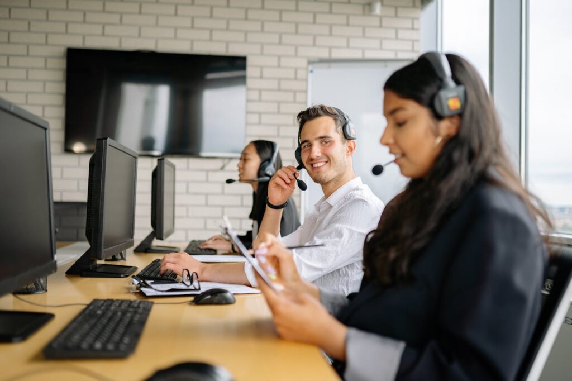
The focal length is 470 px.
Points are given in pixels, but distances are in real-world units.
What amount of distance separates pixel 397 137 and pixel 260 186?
1.92 m

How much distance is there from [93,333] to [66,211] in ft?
10.4

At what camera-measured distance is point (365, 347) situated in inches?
34.8

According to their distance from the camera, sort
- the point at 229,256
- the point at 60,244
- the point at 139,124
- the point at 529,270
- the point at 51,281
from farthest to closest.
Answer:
the point at 139,124 > the point at 60,244 > the point at 229,256 > the point at 51,281 > the point at 529,270

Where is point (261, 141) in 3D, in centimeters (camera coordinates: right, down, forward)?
(-16, -31, 301)

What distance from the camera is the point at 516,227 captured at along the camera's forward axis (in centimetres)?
81

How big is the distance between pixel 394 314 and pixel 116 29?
362 cm

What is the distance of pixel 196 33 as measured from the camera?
3.85 metres

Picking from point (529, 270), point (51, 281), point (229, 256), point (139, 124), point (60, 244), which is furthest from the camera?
point (139, 124)

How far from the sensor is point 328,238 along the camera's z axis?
1.54 metres

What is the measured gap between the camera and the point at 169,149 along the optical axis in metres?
3.81

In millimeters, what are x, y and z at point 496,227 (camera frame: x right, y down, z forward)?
(364, 63, 817)

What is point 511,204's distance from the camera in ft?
2.79

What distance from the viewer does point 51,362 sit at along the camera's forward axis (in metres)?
0.80

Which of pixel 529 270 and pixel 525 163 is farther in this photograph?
pixel 525 163

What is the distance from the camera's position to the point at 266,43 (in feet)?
12.8

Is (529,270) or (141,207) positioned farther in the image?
(141,207)

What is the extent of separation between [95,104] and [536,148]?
10.4 ft

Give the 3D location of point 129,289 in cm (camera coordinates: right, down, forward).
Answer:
(-49, 31, 148)

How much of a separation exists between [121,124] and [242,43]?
3.87ft

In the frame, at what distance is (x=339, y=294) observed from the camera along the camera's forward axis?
1.20 meters

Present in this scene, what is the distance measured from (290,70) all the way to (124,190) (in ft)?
7.61

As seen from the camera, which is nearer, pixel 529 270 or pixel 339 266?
pixel 529 270
